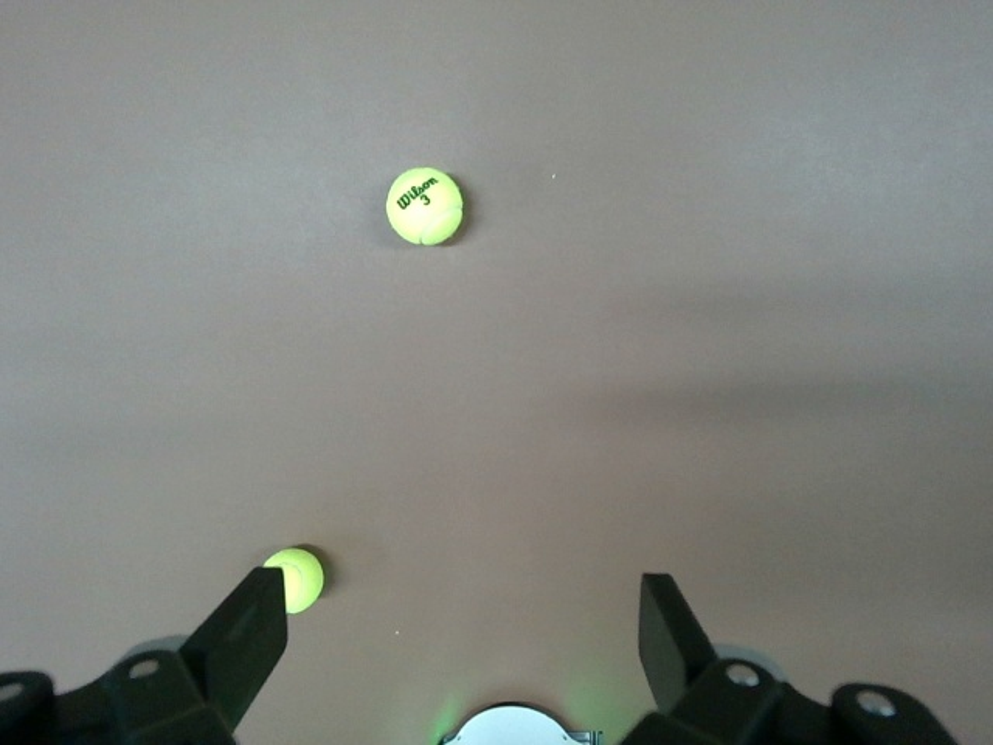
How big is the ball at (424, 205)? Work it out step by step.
Real span ≈ 6.6 cm
Edges: (424, 168), (424, 244)
Span in pixels = 244 − 168 = 76 px
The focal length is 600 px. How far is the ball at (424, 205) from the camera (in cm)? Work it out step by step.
Distance from the camera = focal length × real span / span in pixels = 600 × 6.6 / 76 = 52.1 cm
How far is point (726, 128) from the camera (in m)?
0.556
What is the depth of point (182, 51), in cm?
56.1
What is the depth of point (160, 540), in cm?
68.4
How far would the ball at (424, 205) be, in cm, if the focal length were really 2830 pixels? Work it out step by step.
Distance from the camera = focal length × real span / span in pixels = 2830 × 6.6 / 76 = 245.8 cm
